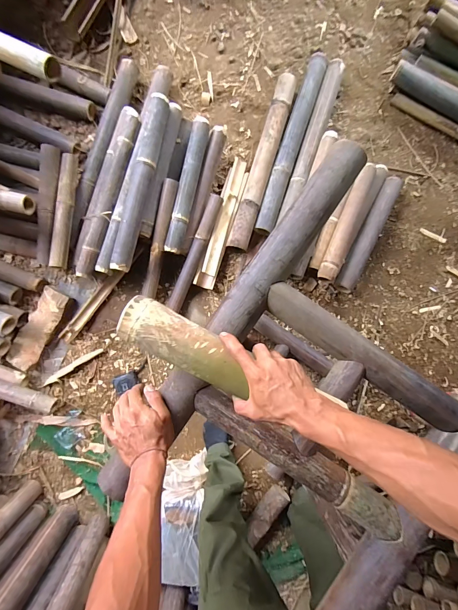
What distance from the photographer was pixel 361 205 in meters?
1.075

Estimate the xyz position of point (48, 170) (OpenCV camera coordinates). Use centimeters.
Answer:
(-60.1, -44.9, 99.5)

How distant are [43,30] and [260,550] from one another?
202.8cm

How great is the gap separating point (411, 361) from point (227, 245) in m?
0.835

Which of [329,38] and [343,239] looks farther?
[329,38]

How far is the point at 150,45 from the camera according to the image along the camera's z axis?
1.169 metres

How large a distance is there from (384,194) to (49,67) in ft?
3.655

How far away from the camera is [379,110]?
3.947 feet

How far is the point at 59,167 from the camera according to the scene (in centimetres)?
100.2

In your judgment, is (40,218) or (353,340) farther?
(40,218)

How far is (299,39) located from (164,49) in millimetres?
533

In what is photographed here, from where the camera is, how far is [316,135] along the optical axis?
1.116m

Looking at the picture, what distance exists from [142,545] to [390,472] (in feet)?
0.920

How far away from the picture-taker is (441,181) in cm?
120.0

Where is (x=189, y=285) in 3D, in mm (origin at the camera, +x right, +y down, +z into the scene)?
(-148, -71, 1105)

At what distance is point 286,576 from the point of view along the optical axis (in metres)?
1.068

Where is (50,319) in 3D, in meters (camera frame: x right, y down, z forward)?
(-0.630, 0.052, 1.052)

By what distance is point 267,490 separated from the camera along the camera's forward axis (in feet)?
3.568

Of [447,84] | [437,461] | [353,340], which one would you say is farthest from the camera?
[447,84]

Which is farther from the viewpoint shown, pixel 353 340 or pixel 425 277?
pixel 425 277

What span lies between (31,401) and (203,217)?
33.24 inches

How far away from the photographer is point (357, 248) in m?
1.104

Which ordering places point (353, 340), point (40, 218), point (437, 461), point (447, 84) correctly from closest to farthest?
point (437, 461) → point (353, 340) → point (40, 218) → point (447, 84)
